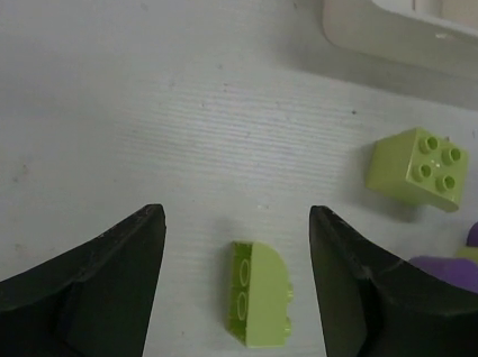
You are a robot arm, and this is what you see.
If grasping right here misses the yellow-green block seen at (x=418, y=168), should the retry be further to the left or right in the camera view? Right.
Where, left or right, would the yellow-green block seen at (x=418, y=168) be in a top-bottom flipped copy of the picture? Right.
